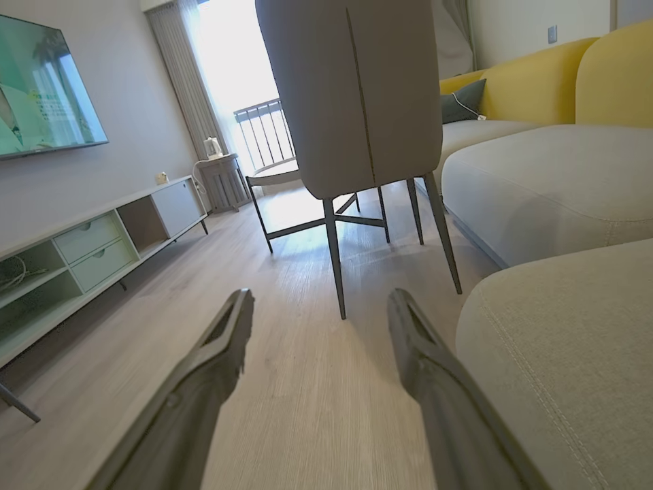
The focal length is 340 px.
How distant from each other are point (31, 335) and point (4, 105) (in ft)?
4.09

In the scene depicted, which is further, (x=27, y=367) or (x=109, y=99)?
(x=109, y=99)

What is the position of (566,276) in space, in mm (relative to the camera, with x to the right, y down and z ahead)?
(301, 40, 424)

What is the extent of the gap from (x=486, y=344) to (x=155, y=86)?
3796 mm

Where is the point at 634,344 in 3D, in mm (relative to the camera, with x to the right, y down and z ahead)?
(277, 90, 301)

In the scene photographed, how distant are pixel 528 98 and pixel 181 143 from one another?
10.253ft

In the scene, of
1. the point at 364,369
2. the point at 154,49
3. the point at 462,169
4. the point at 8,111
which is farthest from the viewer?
the point at 154,49

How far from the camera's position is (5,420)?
42.53 inches

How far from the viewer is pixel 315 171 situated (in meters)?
0.95

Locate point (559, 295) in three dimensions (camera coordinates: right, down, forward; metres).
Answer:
(0.273, 0.059, 0.397)

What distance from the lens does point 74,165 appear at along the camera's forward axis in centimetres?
207.9

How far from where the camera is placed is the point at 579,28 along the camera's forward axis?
183.7 cm

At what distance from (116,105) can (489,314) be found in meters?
3.12

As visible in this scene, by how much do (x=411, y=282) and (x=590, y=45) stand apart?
133.3 centimetres

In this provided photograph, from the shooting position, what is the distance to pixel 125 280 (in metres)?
2.24

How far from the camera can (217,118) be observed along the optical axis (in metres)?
3.63

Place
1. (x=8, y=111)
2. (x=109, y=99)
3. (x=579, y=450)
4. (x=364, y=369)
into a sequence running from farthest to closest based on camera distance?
(x=109, y=99), (x=8, y=111), (x=364, y=369), (x=579, y=450)

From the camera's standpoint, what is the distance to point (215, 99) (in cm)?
360.1

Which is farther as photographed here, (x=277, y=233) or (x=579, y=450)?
(x=277, y=233)

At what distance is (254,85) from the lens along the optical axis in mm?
3637

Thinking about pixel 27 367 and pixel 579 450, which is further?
pixel 27 367

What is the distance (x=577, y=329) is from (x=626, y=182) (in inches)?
19.63

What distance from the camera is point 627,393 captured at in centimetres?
26.8
